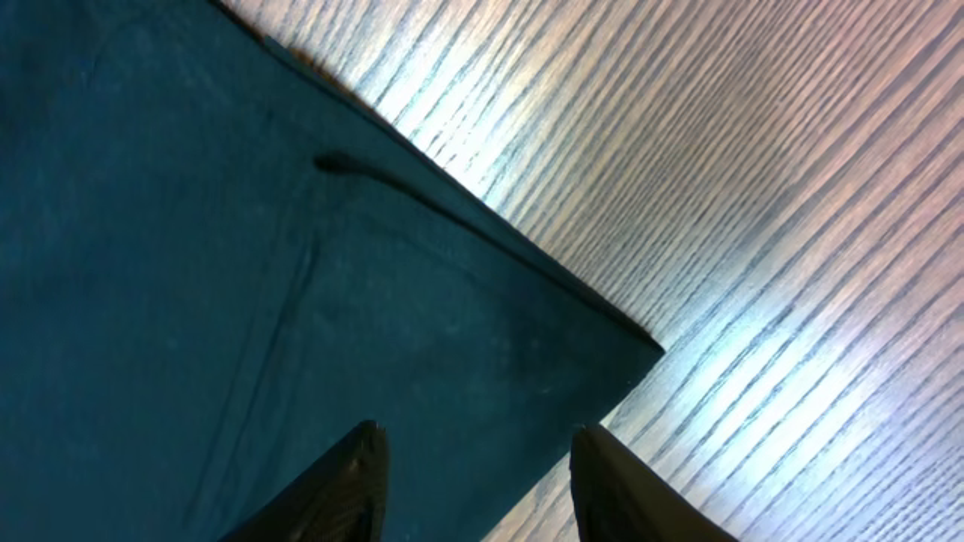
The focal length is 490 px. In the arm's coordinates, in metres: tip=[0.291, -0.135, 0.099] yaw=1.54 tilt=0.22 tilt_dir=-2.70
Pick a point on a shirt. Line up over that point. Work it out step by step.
Shirt: at (497, 339)
Spot straight below the gripper: (505, 294)
Offset right in the picture ≈ -0.003 m
Offset up in the picture ≈ -0.020 m
Picture right, in the arm's axes = (cos(yaw), sin(yaw)) = (cos(1.54), sin(1.54)) = (0.031, 1.000)
Picture up, in the arm's axes = (-sin(yaw), cos(yaw)) = (-1.000, 0.031)
Move = offset right × picture right + offset up × picture up = -0.003 × (0.031, 1.000) + (-0.020) × (-1.000, 0.031) = (0.020, -0.004) m
New position = tip + move = (0.291, -0.135) + (0.020, -0.004) = (0.311, -0.139) m
Distance to move = √(0.020² + (-0.004)²) = 0.02040 m
Lined up to begin with (within 0.02 m)? 0.02040 ≥ 0.02, so no
